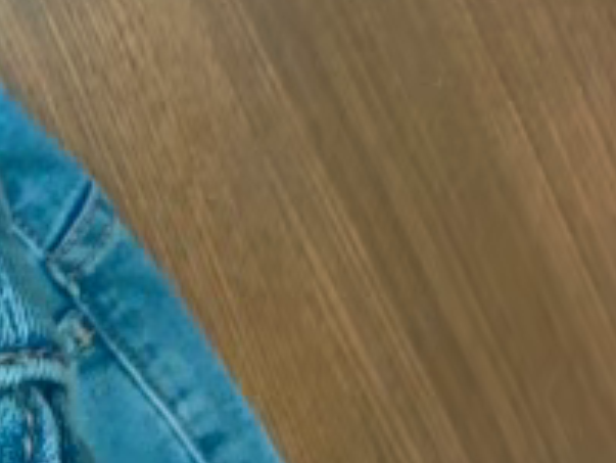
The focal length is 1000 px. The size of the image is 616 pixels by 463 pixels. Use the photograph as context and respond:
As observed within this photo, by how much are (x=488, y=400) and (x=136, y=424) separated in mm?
118

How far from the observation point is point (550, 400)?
34.6 centimetres

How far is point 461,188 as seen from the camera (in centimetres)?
33.0

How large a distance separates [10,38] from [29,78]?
12 mm

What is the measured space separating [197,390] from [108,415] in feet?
0.09

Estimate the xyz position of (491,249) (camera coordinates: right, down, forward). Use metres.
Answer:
(0.054, 0.005, 0.335)

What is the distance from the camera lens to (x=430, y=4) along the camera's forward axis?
326 millimetres

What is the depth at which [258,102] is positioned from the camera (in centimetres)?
29.3

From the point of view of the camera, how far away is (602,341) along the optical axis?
1.173ft

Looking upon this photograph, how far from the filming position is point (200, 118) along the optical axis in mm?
283

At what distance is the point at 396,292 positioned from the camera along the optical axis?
316 millimetres

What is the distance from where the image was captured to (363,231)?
31.1cm

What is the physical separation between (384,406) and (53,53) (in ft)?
0.47

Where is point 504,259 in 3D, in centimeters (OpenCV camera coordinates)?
(5.8, 0.8, 33.8)

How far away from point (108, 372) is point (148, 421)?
0.02 meters

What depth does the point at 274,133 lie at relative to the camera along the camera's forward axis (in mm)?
295

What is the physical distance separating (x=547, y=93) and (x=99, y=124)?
0.15 metres

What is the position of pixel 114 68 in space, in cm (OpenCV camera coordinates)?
(-5.3, -4.5, 26.9)
